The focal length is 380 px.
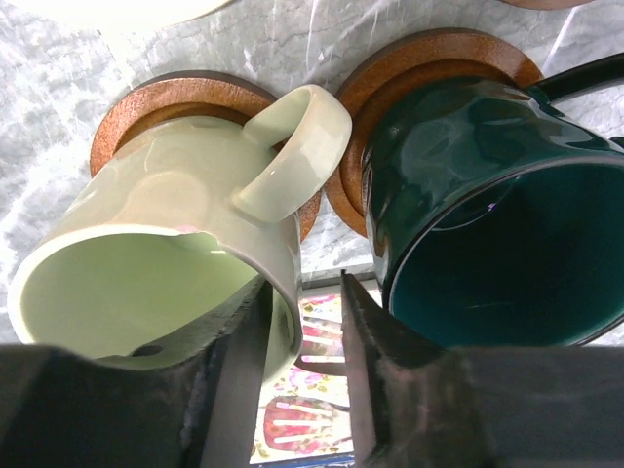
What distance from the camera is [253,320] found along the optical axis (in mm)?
118

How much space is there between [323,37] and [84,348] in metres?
0.15

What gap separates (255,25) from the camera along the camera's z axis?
0.15 metres

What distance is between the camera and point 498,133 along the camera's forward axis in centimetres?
10.7

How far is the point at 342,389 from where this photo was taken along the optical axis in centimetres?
31.4

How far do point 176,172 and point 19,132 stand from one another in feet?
0.38

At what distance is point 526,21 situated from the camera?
0.16m

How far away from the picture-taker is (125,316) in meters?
0.15

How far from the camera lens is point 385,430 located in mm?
62

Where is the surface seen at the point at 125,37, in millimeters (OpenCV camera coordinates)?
(-79, -79, 154)

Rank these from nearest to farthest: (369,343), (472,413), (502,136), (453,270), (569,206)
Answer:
(472,413), (369,343), (502,136), (569,206), (453,270)

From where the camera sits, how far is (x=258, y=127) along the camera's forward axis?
0.483ft

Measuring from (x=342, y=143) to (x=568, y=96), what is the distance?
0.10 meters

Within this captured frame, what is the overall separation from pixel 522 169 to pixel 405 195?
32mm

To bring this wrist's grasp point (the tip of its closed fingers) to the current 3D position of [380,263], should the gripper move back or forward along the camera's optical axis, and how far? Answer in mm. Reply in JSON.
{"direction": "back", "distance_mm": 30}

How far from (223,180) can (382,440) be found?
8.5 cm

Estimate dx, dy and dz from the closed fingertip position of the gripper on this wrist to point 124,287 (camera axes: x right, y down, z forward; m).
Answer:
(-0.075, 0.004, 0.008)

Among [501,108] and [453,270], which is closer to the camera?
[501,108]

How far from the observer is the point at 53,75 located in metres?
0.16

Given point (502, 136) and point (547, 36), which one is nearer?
point (502, 136)

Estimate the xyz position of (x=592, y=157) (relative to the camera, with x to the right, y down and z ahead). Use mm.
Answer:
(65, -18, 91)

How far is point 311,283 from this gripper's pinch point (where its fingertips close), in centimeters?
9.5

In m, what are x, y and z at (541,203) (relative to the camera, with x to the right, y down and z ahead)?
(0.095, -0.012, 0.163)

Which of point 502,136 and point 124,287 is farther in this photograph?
point 124,287

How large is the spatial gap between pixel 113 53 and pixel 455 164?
14.4 cm

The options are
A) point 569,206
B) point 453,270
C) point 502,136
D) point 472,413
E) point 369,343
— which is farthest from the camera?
point 453,270

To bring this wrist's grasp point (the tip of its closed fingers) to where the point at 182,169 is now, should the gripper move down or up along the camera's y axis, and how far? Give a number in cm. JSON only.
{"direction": "up", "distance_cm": 3.8}
